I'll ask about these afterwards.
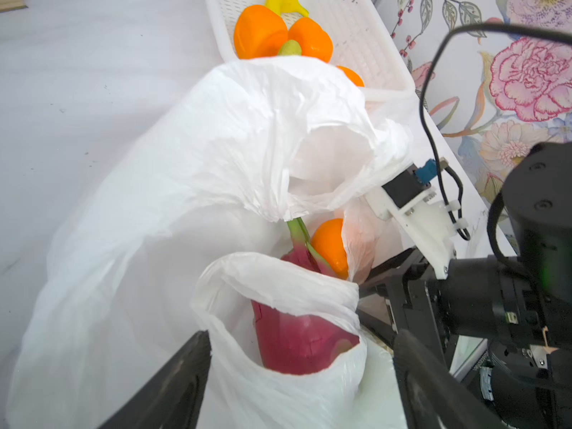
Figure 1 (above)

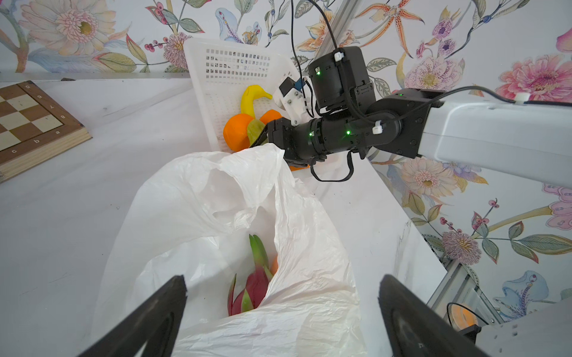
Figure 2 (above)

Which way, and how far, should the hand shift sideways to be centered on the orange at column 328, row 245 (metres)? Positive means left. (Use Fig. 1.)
-0.029

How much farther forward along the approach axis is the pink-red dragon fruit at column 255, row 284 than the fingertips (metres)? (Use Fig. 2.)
0.136

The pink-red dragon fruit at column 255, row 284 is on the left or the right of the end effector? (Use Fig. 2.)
left

